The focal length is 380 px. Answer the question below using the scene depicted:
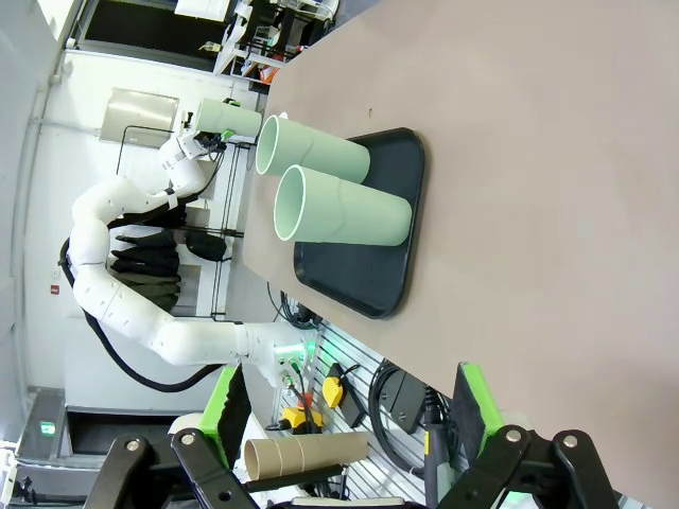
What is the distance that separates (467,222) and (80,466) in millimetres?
4042

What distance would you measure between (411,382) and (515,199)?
1.355 ft

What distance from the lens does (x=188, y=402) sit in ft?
14.32

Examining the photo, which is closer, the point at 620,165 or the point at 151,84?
the point at 620,165

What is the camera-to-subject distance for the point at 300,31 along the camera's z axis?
2.81m

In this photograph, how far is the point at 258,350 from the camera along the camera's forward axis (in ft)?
3.12

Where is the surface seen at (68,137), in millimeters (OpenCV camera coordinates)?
(-2987, -1395, 3314)

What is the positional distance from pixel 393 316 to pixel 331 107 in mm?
436

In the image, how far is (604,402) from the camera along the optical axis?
0.25 metres

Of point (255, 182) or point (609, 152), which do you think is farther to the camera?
point (255, 182)

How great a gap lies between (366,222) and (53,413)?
5.09 metres

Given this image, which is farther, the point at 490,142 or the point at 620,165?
the point at 490,142

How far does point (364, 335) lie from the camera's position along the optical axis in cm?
55.4

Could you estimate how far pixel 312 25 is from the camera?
2.86 m

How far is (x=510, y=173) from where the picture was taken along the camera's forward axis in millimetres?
358

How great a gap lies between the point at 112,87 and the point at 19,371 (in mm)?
3443

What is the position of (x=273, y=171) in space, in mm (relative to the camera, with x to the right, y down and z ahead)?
(-94, -130, 520)

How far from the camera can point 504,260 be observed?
36.0cm

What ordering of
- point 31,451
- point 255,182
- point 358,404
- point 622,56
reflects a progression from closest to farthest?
point 622,56, point 358,404, point 255,182, point 31,451

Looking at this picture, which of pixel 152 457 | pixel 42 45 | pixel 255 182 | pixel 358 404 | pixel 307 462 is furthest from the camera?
pixel 42 45

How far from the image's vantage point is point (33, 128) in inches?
119.06

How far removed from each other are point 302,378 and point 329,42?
81.4 centimetres

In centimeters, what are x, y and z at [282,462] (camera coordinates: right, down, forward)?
(-10.7, 36.8, 64.3)
